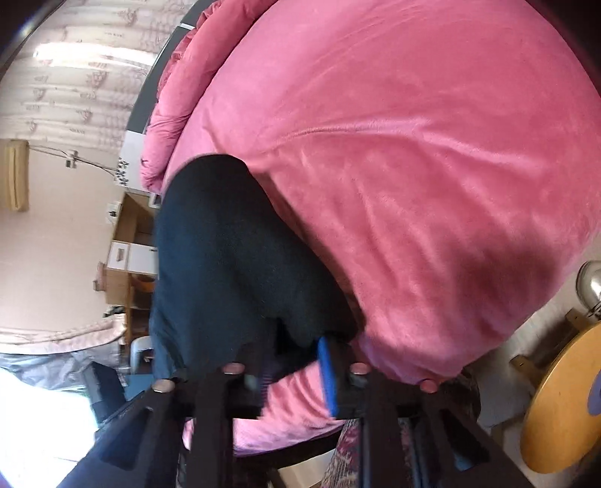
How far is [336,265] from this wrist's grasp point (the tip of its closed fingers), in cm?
4.2

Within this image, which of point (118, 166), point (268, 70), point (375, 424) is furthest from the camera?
point (118, 166)

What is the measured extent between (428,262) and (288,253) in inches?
2.85

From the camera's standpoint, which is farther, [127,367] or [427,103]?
[127,367]

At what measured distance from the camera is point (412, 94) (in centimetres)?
10.4

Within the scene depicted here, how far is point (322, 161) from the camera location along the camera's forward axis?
15.6 centimetres

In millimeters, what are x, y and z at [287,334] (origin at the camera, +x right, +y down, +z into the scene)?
(-4, 37, 116)

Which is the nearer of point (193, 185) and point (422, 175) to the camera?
point (422, 175)

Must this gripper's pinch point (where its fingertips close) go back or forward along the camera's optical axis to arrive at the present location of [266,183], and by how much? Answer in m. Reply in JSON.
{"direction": "forward", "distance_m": 0.067}

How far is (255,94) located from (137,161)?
1843mm

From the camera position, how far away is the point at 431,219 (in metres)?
0.098

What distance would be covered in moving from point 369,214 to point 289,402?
0.141m

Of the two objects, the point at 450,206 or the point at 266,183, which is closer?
the point at 450,206

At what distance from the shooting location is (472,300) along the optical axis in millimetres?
78

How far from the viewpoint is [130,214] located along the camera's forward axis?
5.971 ft

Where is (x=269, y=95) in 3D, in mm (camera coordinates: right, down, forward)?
(-33, -210, 235)

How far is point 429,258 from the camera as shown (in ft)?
0.319

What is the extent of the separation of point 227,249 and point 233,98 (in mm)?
358

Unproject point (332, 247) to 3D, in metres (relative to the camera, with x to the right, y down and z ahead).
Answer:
(0.023, -0.009, 0.142)

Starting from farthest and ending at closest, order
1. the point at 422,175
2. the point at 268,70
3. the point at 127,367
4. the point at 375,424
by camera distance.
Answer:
the point at 127,367 > the point at 268,70 > the point at 422,175 > the point at 375,424

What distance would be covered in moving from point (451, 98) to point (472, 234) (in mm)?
82

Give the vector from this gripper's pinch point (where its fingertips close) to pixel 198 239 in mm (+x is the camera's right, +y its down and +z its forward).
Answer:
(-67, -52, 18)

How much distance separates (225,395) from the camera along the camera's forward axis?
0.064 m

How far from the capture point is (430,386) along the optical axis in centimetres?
6.2

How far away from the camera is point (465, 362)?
0.258 ft

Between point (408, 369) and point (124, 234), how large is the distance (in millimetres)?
2203

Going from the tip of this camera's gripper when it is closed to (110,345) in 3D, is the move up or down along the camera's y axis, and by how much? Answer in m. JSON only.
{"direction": "down", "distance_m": 0.493}
